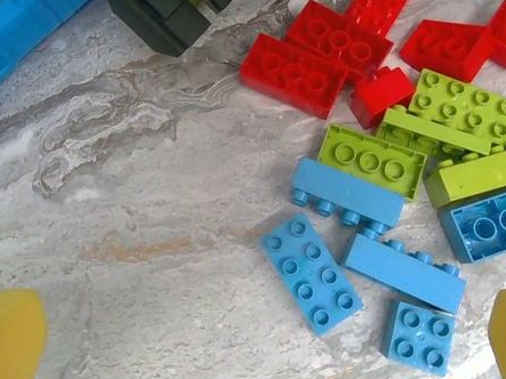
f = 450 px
> Which half of the photo would you search to find the blue bricks, right or left?
right
> Would the blue bricks be right of centre in a horizontally flipped copy of this image?
no
